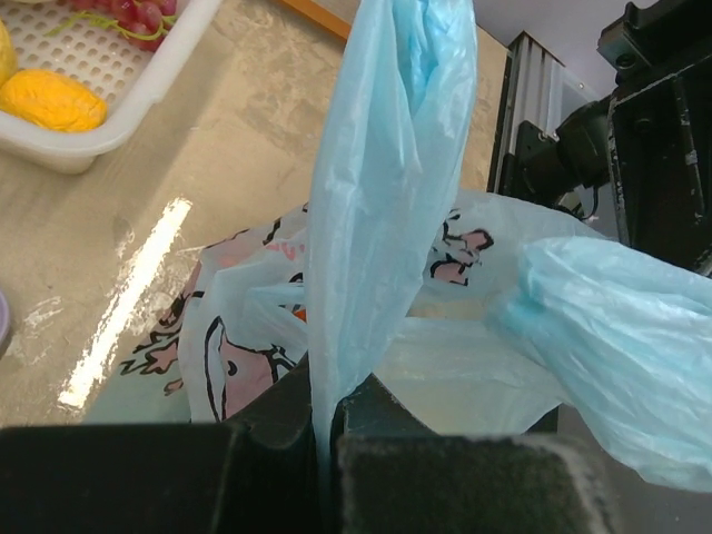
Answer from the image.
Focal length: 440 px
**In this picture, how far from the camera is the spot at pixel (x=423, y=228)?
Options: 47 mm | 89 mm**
89 mm

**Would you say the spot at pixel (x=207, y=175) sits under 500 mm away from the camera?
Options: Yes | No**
Yes

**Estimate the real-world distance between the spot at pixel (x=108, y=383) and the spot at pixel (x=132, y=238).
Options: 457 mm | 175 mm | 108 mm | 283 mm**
108 mm

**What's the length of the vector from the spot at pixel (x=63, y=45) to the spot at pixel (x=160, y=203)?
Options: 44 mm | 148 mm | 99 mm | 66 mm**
148 mm

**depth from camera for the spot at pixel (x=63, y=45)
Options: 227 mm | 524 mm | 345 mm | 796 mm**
345 mm

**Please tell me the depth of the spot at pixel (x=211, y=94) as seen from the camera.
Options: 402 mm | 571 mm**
402 mm

